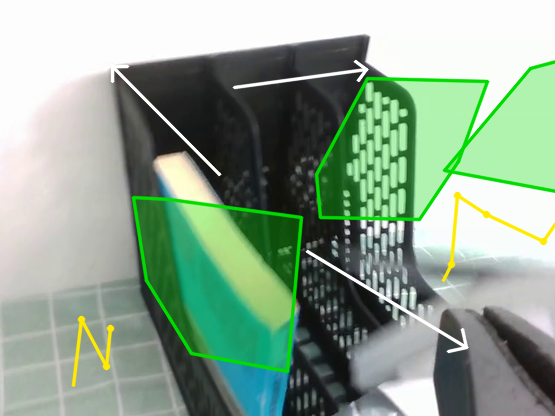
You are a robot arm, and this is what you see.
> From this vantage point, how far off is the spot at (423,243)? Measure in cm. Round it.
75 centimetres
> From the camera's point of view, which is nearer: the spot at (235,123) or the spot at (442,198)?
the spot at (235,123)
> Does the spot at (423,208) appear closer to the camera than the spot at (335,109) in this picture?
no
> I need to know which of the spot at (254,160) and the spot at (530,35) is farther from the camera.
the spot at (530,35)
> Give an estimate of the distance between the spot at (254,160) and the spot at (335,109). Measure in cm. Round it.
9 centimetres
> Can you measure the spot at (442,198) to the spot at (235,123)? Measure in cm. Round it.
41 centimetres
